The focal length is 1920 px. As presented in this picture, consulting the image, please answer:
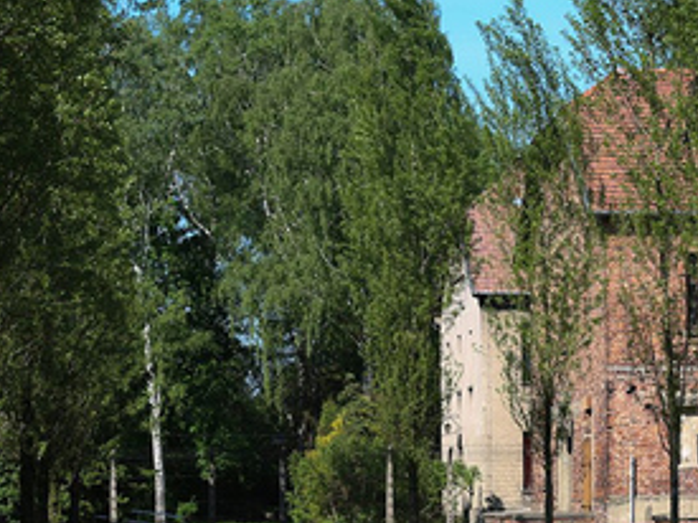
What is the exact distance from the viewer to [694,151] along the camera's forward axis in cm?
2460

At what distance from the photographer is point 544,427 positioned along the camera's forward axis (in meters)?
34.4

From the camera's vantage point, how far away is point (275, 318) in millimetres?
69864

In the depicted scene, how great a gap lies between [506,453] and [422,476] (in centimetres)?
258

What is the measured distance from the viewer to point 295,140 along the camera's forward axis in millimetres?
67659

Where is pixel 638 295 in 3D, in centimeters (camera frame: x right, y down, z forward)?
(410, 49, 2728)

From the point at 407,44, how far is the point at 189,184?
66.2 feet

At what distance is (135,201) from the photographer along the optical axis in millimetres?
69211

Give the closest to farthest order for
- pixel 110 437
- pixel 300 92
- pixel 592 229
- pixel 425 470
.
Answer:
pixel 592 229
pixel 110 437
pixel 425 470
pixel 300 92

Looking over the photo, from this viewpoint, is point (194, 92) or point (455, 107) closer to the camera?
point (455, 107)

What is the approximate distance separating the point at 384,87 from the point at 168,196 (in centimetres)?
2013

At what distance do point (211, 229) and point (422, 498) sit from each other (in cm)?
1700

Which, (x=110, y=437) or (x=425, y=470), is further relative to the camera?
(x=425, y=470)

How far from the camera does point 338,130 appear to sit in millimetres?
67197

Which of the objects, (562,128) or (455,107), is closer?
(562,128)

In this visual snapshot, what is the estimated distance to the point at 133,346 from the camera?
144 feet

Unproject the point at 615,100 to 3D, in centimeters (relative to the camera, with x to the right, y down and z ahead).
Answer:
(363, -218, 2637)

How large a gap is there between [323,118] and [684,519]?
131ft

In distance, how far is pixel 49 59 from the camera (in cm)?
1949

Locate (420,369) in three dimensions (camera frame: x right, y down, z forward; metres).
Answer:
(1.79, 2.73, 48.42)

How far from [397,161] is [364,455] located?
475 inches

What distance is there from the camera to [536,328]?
112 ft

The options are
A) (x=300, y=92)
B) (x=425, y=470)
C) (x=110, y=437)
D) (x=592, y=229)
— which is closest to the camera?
(x=592, y=229)
